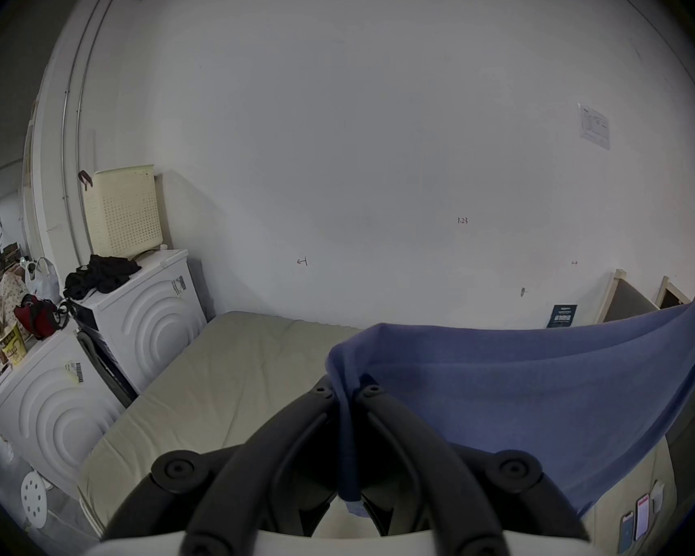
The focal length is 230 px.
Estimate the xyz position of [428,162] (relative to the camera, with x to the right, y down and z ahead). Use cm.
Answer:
(28.7, -41.0, 72.4)

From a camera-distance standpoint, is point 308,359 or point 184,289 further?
point 184,289

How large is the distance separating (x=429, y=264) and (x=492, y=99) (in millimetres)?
703

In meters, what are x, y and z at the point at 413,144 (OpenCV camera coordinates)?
(0.234, -0.471, 0.708)

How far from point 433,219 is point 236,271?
939 mm

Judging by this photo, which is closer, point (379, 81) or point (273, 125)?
point (379, 81)

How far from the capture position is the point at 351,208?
0.850 metres

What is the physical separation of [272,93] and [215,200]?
0.551m

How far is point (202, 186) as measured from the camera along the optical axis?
93.0 centimetres

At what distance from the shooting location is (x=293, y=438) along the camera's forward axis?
0.196ft

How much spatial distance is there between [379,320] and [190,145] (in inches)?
49.51

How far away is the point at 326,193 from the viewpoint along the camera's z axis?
84.5 cm

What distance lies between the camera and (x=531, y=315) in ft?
2.829

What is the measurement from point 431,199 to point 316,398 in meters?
0.831

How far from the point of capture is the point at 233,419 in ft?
1.795

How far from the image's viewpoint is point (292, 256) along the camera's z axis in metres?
0.985

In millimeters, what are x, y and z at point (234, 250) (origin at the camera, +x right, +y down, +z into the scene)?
(-552, -133, 1039)

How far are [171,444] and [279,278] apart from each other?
81.1 cm

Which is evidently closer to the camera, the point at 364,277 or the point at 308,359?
the point at 308,359

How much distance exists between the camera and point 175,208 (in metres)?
1.016

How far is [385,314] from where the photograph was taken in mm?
1001
